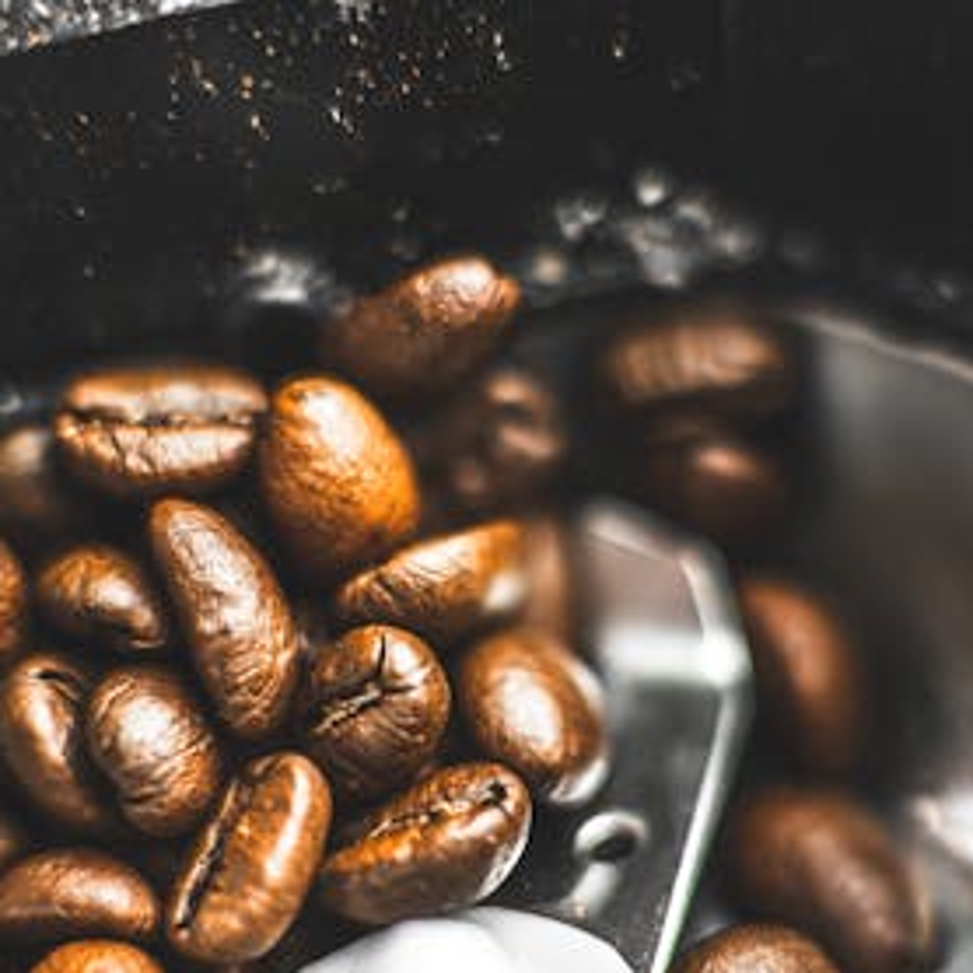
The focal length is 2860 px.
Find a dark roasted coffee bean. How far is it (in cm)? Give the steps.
Pixel: (229, 617)
Edge pixels: (180, 502), (274, 729)
Size in the image = sqrt((274 - 180)^2 + (729 - 502)^2) = 246 px
Physical size: about 1.1 cm
Depth = focal length * physical size / size in the image = 2860 * 1.1 / 246 = 12.8 cm
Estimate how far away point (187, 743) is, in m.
0.133
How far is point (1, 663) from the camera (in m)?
0.139
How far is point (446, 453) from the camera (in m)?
0.151
